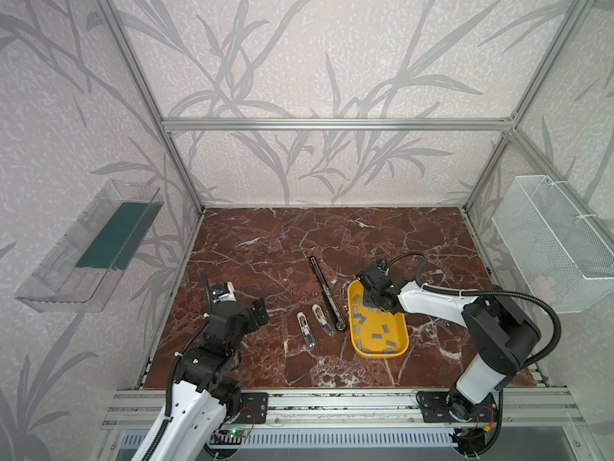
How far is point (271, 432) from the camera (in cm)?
72.6
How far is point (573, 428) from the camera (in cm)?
73.1
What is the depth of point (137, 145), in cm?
87.0
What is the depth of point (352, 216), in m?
1.212
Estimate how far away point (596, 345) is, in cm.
70.6
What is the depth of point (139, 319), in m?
0.884
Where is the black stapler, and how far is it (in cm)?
(331, 305), 91.7 cm
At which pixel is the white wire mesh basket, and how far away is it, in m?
(563, 274), 0.774 m
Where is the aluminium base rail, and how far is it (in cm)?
(123, 409), 76.7 cm
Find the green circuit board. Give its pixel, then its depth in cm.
(235, 431), 72.4 cm
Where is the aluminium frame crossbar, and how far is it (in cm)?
(167, 124), 95.1 cm
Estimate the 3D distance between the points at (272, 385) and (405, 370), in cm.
38.5
